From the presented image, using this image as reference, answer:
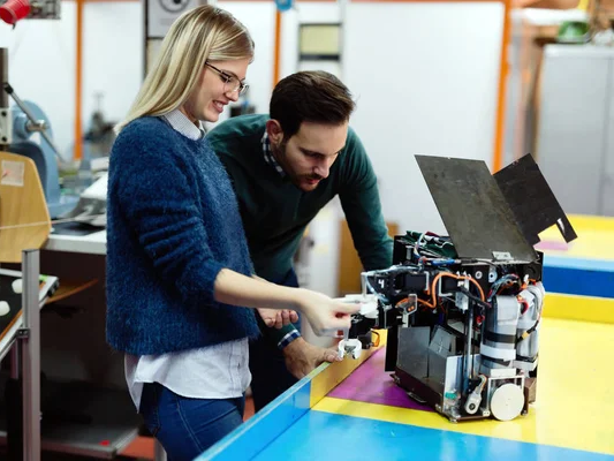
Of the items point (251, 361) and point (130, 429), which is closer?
point (251, 361)

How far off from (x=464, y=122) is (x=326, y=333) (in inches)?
197

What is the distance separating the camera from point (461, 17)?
19.3 feet

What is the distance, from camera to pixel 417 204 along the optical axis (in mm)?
6094

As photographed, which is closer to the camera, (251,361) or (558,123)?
(251,361)

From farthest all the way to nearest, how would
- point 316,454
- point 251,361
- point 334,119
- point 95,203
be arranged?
1. point 95,203
2. point 251,361
3. point 334,119
4. point 316,454

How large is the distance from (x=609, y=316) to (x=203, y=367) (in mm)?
1306

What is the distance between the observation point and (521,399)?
1.35 m

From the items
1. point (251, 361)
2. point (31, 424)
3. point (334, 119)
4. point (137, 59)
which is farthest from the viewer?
point (137, 59)

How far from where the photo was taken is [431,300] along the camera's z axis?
4.31 ft

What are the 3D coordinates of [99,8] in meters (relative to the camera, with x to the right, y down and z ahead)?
(-1.90, -2.03, 7.16)

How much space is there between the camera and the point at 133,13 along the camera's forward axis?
713 cm

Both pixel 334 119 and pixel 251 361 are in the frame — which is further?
pixel 251 361

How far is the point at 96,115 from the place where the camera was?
22.5 ft

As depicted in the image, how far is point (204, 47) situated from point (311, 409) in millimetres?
638

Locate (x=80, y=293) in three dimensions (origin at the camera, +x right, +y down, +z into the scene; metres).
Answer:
(-0.94, 0.26, 3.23)

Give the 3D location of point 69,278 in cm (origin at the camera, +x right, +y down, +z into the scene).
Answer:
(-96, 19, 316)

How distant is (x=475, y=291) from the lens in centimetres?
130

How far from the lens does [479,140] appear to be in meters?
5.87

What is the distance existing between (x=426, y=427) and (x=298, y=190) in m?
0.63

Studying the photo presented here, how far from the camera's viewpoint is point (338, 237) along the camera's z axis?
18.9 feet

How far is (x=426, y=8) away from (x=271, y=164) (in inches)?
184

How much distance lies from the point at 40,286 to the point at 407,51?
4.30m
